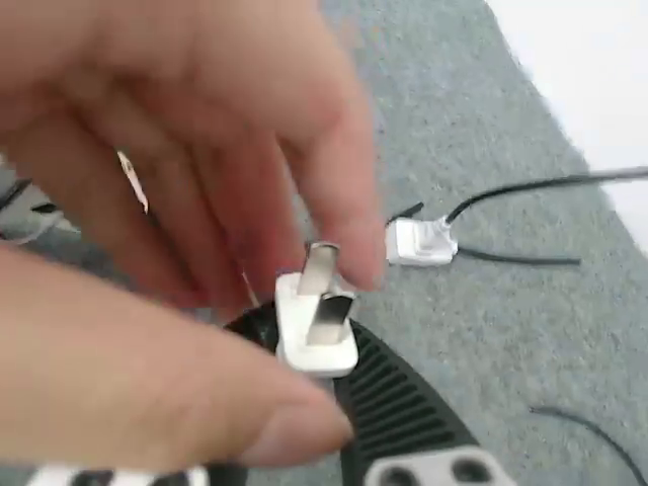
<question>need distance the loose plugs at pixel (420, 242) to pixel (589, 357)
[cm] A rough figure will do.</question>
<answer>19 centimetres</answer>
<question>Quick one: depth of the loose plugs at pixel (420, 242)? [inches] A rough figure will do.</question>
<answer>13 inches</answer>
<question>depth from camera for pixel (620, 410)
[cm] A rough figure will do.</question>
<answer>38 centimetres</answer>
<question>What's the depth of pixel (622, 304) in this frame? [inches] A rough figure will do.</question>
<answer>17 inches</answer>
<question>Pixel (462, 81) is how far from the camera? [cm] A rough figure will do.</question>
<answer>46 centimetres</answer>
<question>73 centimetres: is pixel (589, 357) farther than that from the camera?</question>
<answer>no</answer>
